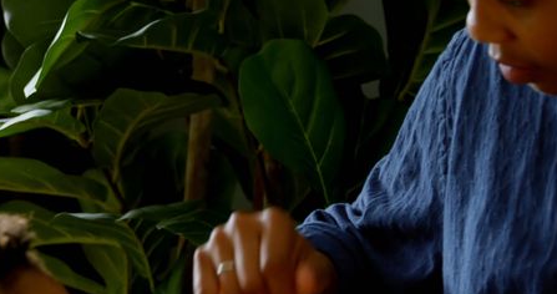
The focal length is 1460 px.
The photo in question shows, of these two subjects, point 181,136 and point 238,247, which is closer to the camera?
point 238,247

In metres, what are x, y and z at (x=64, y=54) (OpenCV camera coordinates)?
(-0.30, -0.13, 2.01)

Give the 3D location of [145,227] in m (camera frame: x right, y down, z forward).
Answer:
(-0.20, 0.12, 2.15)

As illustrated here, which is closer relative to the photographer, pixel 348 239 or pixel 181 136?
pixel 348 239

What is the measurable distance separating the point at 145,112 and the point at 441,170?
766 mm

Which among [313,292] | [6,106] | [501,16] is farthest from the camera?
[6,106]

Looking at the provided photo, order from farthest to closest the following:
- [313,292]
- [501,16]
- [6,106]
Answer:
[6,106], [313,292], [501,16]

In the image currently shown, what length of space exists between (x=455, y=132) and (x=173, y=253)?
97 cm

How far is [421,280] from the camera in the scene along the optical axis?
4.62 ft

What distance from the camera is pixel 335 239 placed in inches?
56.0

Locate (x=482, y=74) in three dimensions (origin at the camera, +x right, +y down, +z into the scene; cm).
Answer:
(19, -7, 133)

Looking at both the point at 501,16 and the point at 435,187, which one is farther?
the point at 435,187

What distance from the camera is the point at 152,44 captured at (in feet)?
6.40

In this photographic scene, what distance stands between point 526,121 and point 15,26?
1.08 meters

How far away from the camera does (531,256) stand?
123 centimetres

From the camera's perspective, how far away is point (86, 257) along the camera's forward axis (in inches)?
94.2

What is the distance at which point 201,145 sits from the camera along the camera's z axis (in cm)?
227

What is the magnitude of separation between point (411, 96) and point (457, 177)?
935 millimetres

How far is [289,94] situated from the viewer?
76.1 inches

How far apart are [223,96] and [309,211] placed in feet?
0.74

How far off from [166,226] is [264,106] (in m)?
0.23

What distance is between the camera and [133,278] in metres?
2.26

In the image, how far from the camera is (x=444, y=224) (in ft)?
4.46
